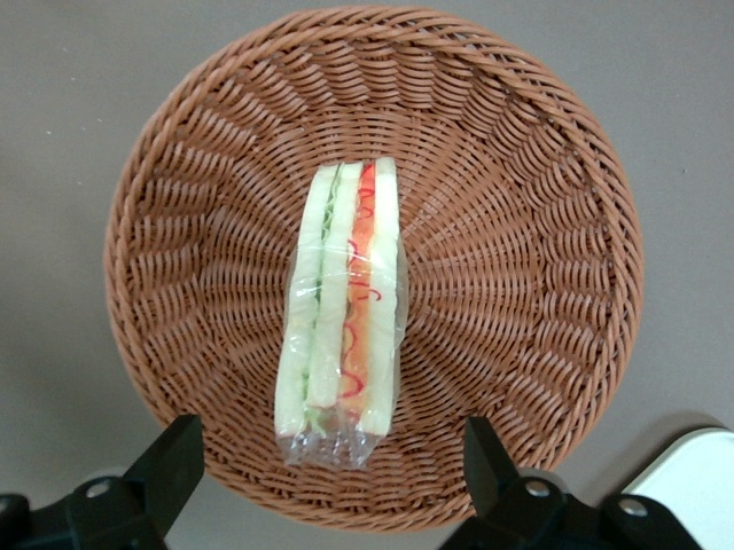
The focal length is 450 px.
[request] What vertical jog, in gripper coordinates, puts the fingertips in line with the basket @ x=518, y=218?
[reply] up by 7.2 centimetres
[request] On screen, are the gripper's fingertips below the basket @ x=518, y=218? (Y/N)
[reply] Y
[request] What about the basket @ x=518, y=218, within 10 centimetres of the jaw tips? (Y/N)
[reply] N
